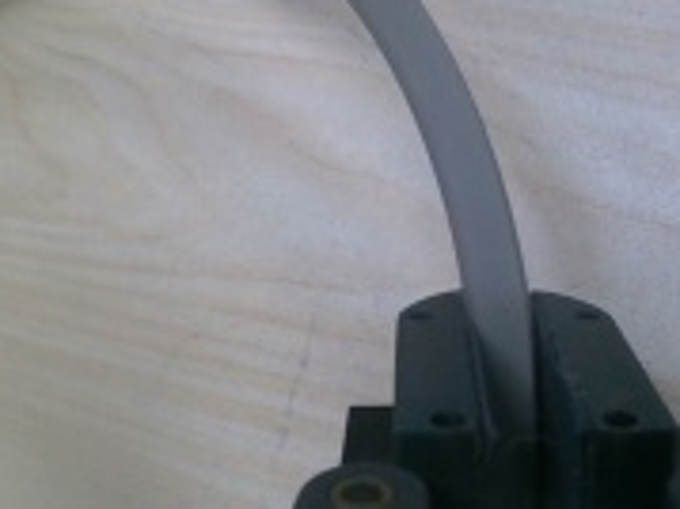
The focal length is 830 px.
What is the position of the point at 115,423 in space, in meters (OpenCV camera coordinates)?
(-0.044, 0.034, 0.166)

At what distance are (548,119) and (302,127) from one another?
1.83 inches

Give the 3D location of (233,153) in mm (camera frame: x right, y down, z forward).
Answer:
(-20, -19, 162)

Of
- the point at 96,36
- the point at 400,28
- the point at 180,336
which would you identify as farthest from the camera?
the point at 96,36

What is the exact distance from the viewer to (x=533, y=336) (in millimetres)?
94

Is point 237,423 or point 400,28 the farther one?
point 237,423

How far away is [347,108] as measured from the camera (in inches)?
5.98

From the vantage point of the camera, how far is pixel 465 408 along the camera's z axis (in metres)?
0.08

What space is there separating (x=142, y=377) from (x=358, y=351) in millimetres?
47

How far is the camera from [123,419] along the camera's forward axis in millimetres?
165

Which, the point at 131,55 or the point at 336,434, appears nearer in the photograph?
the point at 336,434

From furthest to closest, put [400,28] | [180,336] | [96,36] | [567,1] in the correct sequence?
[96,36] > [180,336] > [567,1] > [400,28]

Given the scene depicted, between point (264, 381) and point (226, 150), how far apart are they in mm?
45

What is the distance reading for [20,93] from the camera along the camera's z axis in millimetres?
193

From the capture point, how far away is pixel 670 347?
0.389 ft

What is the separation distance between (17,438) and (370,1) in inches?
4.69

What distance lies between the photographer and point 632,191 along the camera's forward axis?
0.410 ft

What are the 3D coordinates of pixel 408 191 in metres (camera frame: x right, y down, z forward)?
(0.012, -0.011, 0.143)

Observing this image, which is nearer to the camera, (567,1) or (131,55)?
(567,1)

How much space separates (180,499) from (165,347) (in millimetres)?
29

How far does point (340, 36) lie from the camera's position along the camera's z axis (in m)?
0.15

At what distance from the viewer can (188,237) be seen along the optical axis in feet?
0.54

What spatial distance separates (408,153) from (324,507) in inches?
3.43
